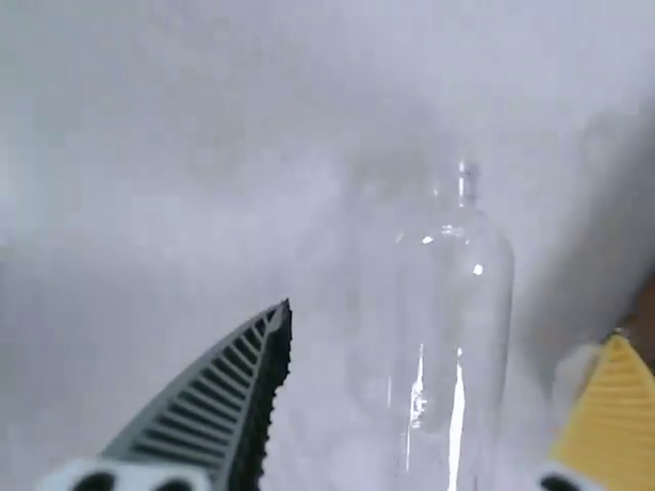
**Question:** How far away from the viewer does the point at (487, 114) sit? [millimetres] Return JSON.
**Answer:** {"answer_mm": 154}

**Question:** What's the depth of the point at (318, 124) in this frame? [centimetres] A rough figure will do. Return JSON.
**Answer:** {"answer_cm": 15}

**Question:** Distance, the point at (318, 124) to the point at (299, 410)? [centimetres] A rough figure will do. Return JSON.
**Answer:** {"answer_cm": 11}

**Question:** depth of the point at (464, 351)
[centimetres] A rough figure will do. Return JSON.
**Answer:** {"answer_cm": 17}

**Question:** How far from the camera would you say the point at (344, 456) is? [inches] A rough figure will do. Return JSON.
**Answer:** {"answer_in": 7}

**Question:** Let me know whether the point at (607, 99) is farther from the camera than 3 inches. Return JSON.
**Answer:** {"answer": true}

